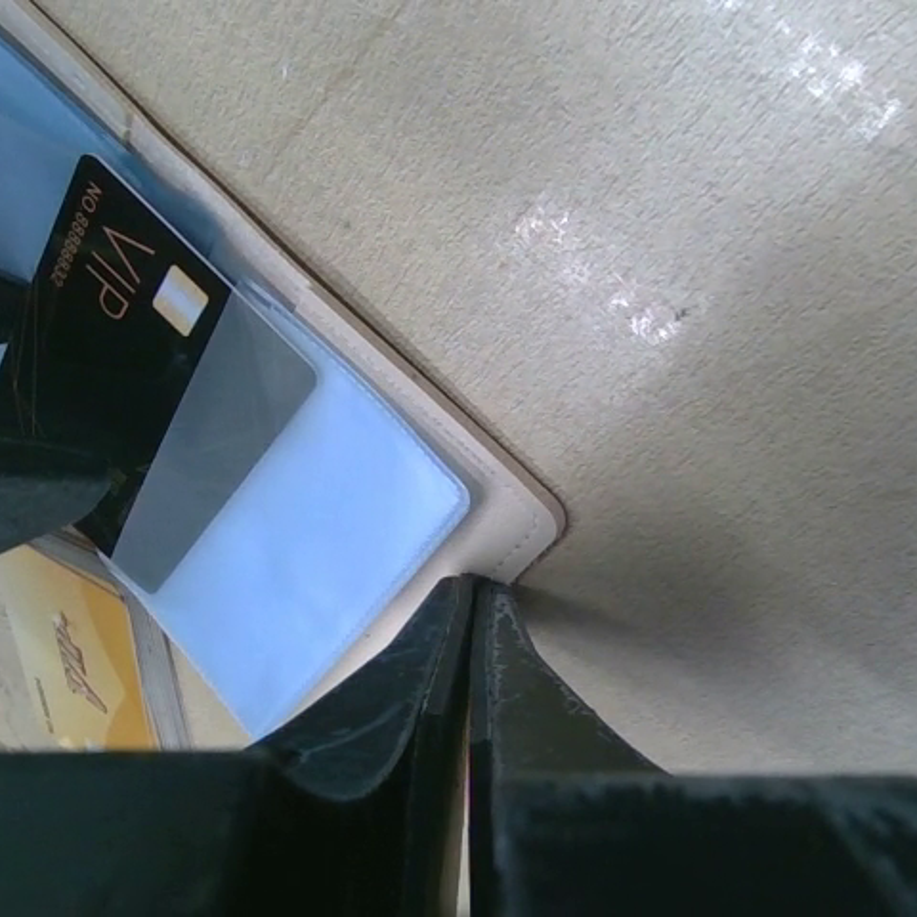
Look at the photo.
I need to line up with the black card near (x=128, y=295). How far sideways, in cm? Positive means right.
-6.2
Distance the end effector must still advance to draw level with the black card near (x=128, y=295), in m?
0.040
